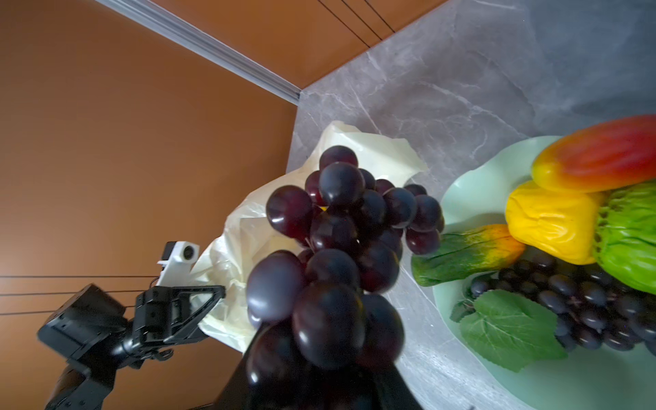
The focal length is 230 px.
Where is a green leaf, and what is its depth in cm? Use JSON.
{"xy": [509, 329], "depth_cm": 20.5}
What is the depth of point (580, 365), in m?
0.205
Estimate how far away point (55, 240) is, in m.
0.520
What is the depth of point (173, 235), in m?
0.652
